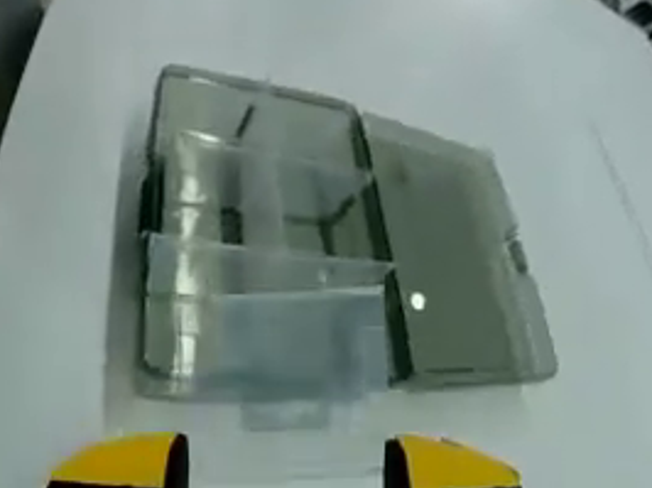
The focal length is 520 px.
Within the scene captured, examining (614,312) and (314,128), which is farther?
(614,312)

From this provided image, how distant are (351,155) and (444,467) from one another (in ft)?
0.731

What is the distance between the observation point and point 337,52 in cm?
39.6

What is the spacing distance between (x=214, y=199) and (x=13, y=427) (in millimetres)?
145

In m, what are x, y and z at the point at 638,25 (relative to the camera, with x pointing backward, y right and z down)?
(-2.829, 2.156, -1.421)

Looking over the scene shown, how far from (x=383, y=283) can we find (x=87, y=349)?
0.139 m

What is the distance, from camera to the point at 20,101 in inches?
9.88

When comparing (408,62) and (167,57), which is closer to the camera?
(167,57)

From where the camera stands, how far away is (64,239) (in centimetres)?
22.8

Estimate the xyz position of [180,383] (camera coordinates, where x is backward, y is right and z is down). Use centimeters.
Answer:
(-17.6, -5.1, 5.1)

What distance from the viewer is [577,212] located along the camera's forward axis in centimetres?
43.6

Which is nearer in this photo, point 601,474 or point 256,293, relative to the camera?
point 256,293

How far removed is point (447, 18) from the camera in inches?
20.46

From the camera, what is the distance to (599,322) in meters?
0.373

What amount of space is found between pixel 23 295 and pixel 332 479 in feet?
0.545

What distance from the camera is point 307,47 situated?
0.382m

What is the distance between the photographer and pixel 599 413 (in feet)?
1.066

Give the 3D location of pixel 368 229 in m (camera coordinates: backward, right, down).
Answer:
(-0.269, 0.022, -0.008)

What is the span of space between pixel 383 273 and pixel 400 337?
0.031 meters

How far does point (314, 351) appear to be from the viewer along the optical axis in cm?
21.2

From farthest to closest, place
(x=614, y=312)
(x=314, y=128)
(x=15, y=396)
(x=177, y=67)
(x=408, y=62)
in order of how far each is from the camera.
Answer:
(x=408, y=62), (x=614, y=312), (x=314, y=128), (x=177, y=67), (x=15, y=396)

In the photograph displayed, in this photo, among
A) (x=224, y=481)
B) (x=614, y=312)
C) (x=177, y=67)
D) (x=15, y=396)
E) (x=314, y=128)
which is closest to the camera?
(x=15, y=396)

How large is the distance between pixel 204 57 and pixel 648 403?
1.433ft
